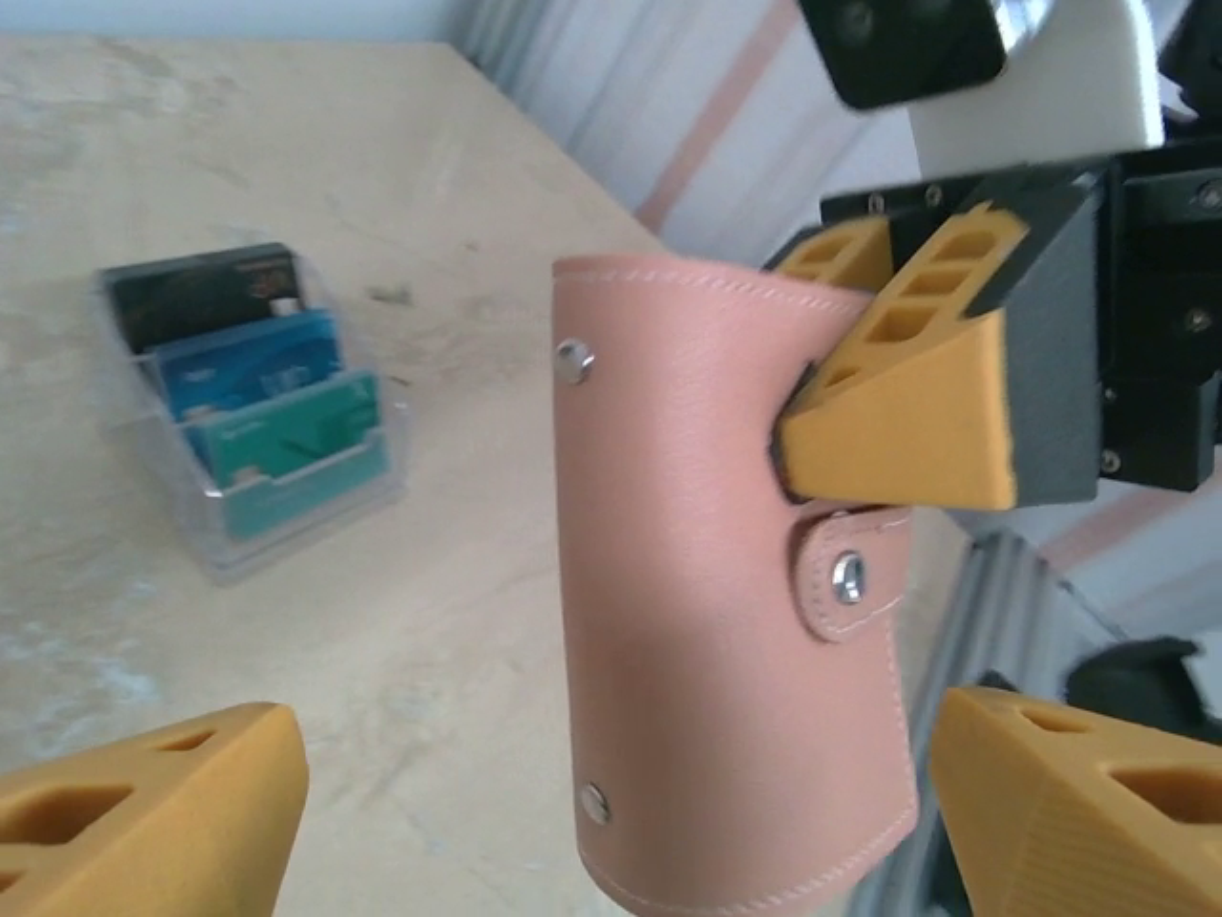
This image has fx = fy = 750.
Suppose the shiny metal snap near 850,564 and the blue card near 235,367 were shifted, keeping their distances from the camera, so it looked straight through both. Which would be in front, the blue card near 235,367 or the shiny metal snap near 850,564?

the shiny metal snap

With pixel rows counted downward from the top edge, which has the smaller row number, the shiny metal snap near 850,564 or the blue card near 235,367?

the blue card

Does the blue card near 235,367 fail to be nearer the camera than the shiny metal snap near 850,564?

yes

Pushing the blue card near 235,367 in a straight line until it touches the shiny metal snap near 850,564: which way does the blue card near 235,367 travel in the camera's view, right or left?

right

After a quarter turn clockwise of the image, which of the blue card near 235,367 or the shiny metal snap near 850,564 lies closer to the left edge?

the shiny metal snap

